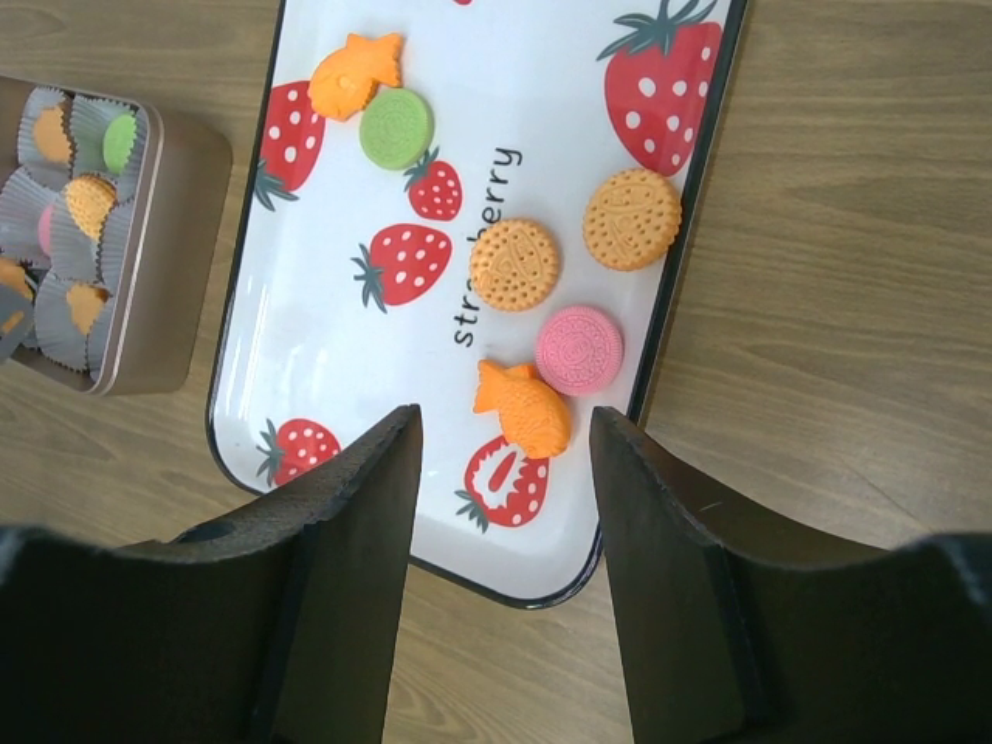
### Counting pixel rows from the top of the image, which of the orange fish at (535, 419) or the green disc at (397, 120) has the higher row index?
The orange fish.

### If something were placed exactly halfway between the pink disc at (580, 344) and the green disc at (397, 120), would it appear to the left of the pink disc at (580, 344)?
Yes.

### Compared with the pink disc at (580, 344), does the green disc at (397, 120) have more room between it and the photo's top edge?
No.

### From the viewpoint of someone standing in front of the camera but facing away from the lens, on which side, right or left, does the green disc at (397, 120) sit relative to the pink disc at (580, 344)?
Left.

